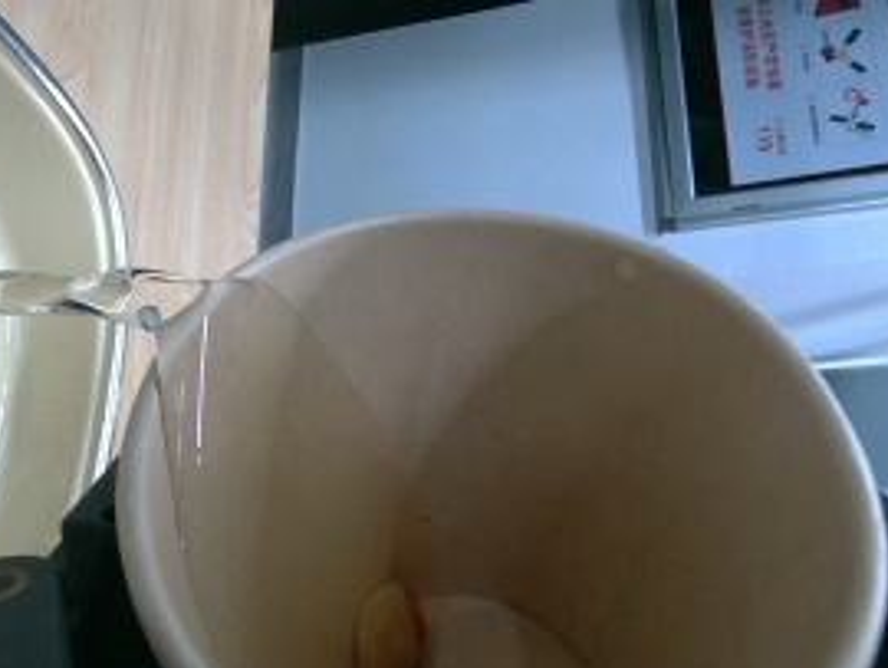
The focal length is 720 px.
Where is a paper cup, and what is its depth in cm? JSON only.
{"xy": [501, 495], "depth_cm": 12.9}
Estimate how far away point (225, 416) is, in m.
0.086
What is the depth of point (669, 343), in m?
0.093
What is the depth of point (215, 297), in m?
0.082
